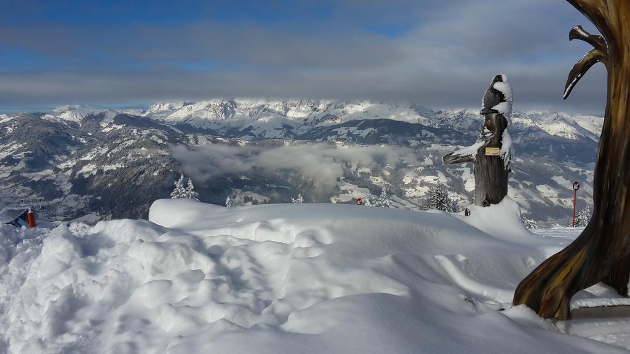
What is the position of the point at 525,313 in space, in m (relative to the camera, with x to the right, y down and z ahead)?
(2.28, 1.47, 3.69)

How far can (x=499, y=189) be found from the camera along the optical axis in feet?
25.7

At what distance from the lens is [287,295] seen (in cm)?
373

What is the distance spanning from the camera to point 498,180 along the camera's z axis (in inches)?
307

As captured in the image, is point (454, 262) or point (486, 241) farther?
point (486, 241)

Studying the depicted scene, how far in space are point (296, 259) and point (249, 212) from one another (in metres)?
2.64

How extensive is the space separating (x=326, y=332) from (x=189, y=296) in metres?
1.86

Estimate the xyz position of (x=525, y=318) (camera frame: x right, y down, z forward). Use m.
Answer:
(2.25, 1.51, 3.65)

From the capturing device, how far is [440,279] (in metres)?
4.45

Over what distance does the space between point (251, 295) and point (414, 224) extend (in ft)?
10.1

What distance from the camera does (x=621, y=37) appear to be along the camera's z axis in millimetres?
3383

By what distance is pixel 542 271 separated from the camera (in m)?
3.81

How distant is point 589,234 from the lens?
3.72 m

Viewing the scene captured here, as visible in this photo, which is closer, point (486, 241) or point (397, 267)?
point (397, 267)

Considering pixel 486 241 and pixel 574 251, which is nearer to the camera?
pixel 574 251

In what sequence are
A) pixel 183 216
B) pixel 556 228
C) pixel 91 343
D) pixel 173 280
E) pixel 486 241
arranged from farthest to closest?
pixel 556 228, pixel 183 216, pixel 486 241, pixel 173 280, pixel 91 343

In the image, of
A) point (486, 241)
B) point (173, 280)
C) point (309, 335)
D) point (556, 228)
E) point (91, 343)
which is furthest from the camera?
point (556, 228)

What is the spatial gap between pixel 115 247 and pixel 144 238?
0.42 meters

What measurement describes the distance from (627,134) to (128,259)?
237 inches

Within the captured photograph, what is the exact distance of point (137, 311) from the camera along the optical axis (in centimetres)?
383

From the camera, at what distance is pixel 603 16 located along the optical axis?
3.50 meters

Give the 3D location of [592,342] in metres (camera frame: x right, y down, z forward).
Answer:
(2.63, 1.57, 3.24)

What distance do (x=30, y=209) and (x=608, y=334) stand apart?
15931mm
